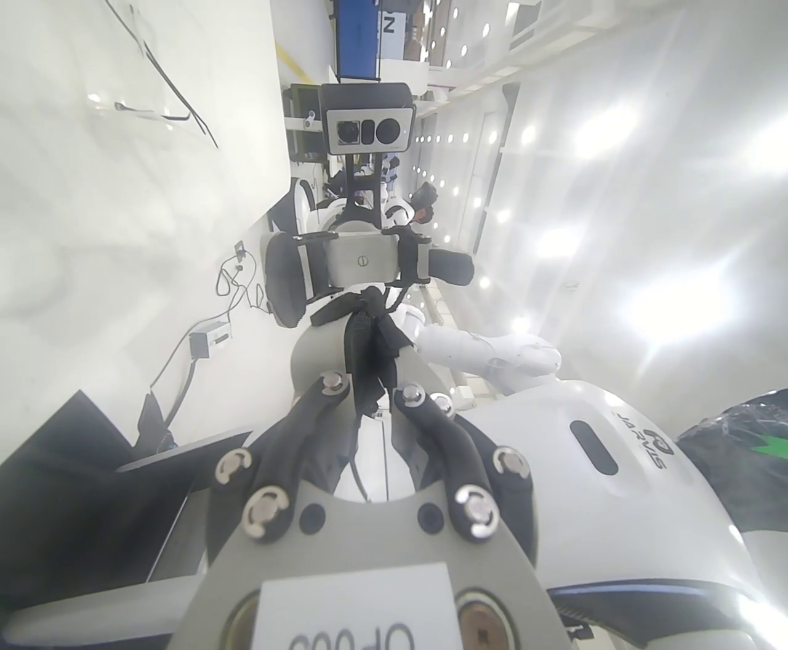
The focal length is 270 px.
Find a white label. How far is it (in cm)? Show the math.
Pixel: (403, 608)
Edges: (258, 606), (454, 606)
Span in pixels = 454 - 258 = 196 px
Real span: about 3.3 cm
Depth = focal length * real span / span in pixels = 270 * 3.3 / 196 = 4.5 cm
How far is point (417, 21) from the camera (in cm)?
466.8
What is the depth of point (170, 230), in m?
0.262
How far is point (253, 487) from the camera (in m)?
0.064
